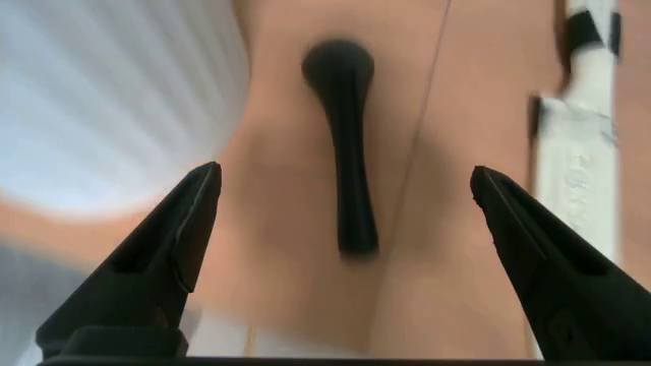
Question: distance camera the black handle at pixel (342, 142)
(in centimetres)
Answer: 21.9

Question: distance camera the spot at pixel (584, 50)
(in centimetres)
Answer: 25.1

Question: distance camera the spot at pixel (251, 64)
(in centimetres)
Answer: 25.8

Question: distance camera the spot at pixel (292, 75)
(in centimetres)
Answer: 25.5

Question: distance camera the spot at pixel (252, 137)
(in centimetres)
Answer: 23.3

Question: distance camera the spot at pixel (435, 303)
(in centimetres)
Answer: 19.5

